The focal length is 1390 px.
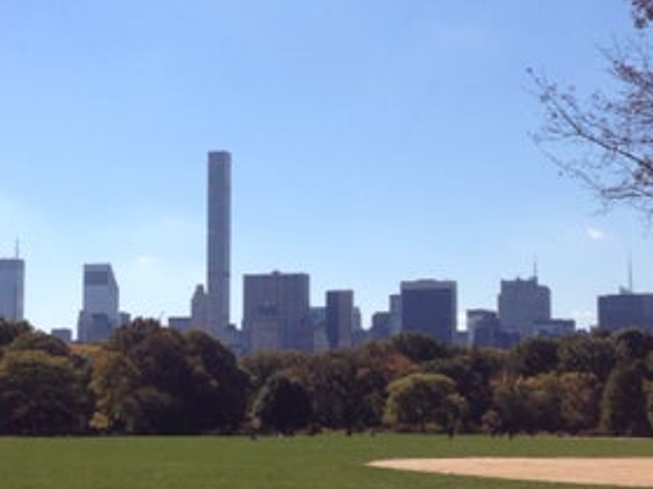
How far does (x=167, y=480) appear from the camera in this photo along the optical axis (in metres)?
32.6

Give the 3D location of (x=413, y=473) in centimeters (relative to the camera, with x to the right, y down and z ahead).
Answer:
(240, 637, 3845)

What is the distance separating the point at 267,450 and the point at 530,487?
107 feet

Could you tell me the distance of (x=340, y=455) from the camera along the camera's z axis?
5637 cm

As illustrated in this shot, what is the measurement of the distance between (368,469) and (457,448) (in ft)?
102

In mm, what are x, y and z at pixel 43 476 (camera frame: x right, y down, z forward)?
(-7076, 5788, 34448)

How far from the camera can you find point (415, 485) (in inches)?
1251

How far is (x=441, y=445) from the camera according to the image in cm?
7718

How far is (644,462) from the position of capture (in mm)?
51154

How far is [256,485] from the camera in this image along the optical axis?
3078cm

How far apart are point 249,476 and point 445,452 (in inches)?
1107

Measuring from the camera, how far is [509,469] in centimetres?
4402

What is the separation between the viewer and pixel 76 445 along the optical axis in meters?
71.4

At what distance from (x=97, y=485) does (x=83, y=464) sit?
13369mm

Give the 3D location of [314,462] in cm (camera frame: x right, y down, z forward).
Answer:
(-40, 743, 4721)

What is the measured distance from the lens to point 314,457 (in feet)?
172

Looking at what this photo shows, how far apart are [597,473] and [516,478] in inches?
181
